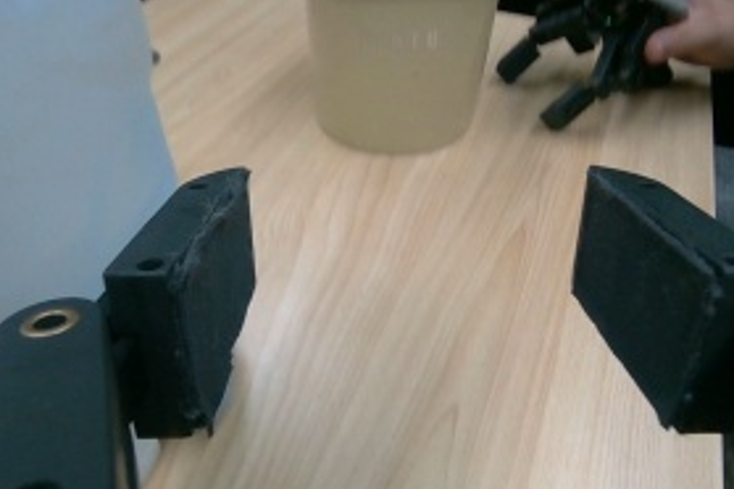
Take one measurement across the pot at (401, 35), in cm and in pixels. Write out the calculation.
Actual size ≈ 12.6 cm
Edge pixels: (309, 35), (490, 35)
Size in the image = 490 - 309 = 181 px
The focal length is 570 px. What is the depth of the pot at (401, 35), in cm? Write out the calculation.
Depth = focal length × actual size / size in the image = 570 × 12.6 / 181 = 39.7 cm
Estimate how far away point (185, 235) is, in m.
0.084
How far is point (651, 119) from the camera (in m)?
0.485
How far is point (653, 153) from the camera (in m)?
0.448
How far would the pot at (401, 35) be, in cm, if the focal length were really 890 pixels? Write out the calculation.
Depth = focal length × actual size / size in the image = 890 × 12.6 / 181 = 62.0 cm
